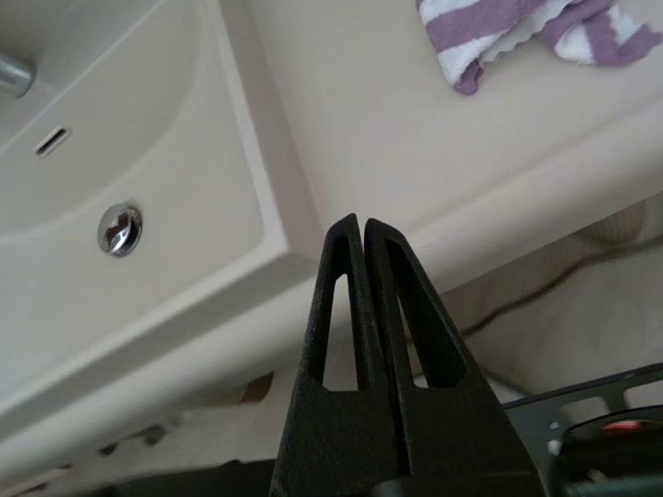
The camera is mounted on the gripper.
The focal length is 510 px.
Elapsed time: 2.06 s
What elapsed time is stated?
2.06 s

Figure out whether the towel at x=517, y=16 or the point at x=395, y=112 is nearer the camera. Answer in JSON.
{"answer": "towel at x=517, y=16"}

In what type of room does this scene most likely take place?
Bathroom

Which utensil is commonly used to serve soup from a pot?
A ladle

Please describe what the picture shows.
A black two-fingered gripper is held over a white sink and its adjoining counter, on which a purple and white striped cloth lies.

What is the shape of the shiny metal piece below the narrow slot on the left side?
Round, like a disc

